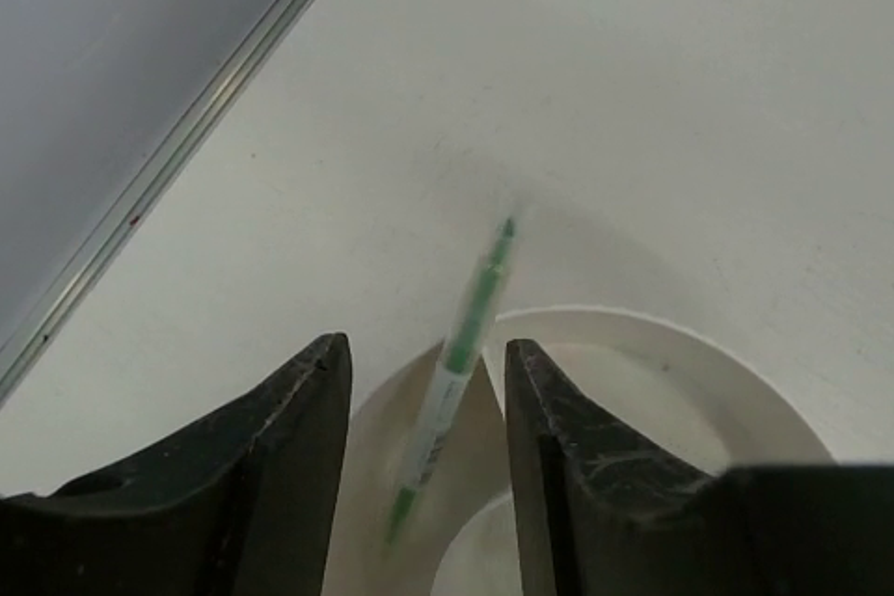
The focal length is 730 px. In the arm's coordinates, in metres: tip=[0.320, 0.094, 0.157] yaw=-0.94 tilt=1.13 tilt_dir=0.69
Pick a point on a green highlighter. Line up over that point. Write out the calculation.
Green highlighter: pixel (455, 375)
Where the gripper would land: (452, 375)
Gap right in the picture ~ 0.001 m
Gap up in the picture ~ 0.001 m
Picture right, in the arm's axes = (cos(yaw), sin(yaw)) = (cos(-0.94), sin(-0.94)) = (0.590, -0.808)
Picture up, in the arm's axes = (-sin(yaw), cos(yaw)) = (0.808, 0.590)
Move = gap right * picture right + gap up * picture up = 0.001 * (0.590, -0.808) + 0.001 * (0.808, 0.590) = (0.001, 0.000) m
Target = tip + move = (0.320, 0.094) + (0.001, 0.000) = (0.321, 0.094) m
Distance to move = sqrt(0.001**2 + 0.000**2) = 0.001 m
Already lined up (within 0.02 m)? 0.001 < 0.02, so yes
